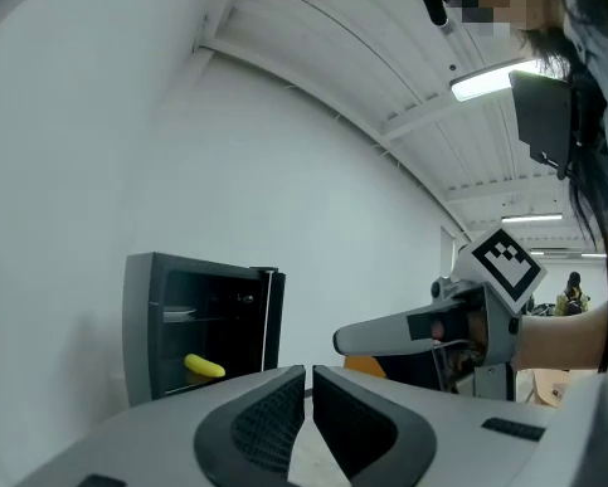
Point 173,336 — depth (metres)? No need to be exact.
approx. 0.60 m
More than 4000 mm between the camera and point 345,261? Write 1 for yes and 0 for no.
0
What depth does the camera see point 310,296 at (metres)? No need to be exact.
approx. 1.43 m
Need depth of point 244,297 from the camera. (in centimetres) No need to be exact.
approx. 63 cm
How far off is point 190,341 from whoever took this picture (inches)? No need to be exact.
approx. 26 in
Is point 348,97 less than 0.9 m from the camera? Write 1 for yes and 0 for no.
0
